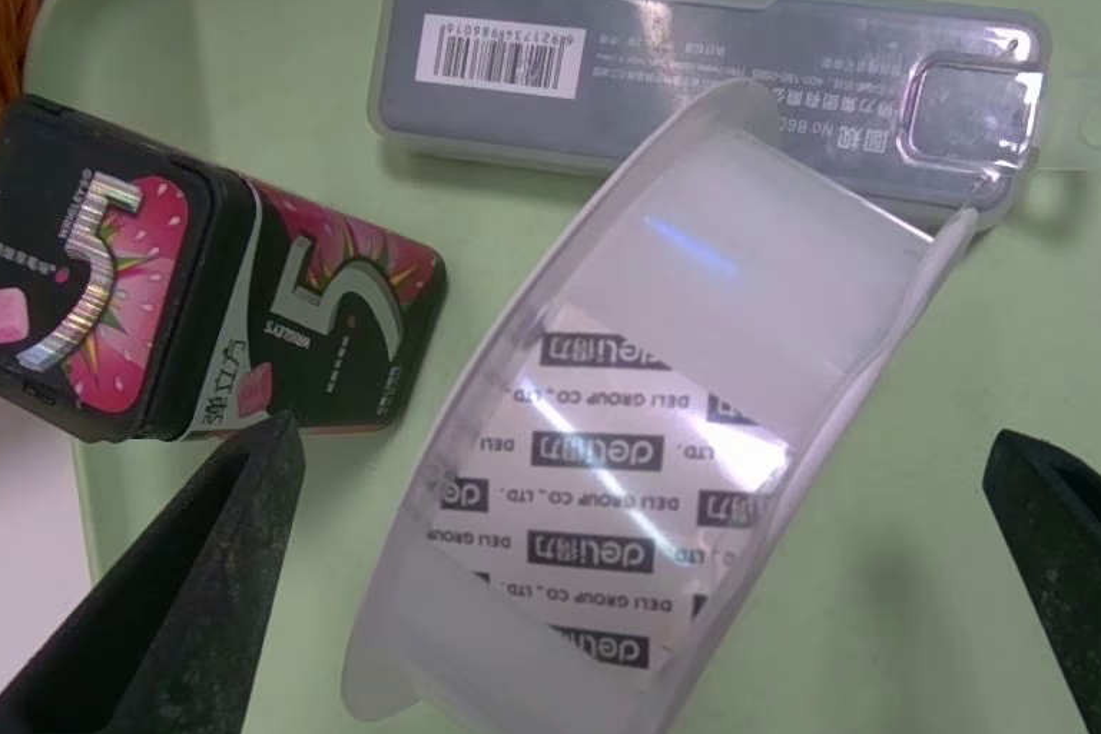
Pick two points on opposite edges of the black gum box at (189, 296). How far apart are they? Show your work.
Actual size: about 4.1 cm
Edge pixels: (136, 437), (237, 173)
Apparent size = sqrt((237 - 136)^2 + (437 - 173)^2) = 283 px
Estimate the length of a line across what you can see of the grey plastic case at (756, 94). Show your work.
Actual size: about 12.5 cm
Edge pixels: (376, 55), (1036, 124)
Apparent size = sqrt((1036 - 376)^2 + (124 - 55)^2) = 664 px
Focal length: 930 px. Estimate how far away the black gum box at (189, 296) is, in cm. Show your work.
Depth = focal length * actual size / apparent size = 930 * 4.1 / 283 = 13.5 cm
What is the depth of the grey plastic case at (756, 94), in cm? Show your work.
Depth = focal length * actual size / apparent size = 930 * 12.5 / 664 = 17.5 cm
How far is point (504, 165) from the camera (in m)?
0.19
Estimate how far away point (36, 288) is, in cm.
13.6
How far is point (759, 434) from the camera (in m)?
0.09
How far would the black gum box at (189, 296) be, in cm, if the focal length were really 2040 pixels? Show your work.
Depth = focal length * actual size / apparent size = 2040 * 4.1 / 283 = 29.6 cm
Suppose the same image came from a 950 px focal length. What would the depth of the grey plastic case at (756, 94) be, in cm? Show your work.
Depth = focal length * actual size / apparent size = 950 * 12.5 / 664 = 17.9 cm
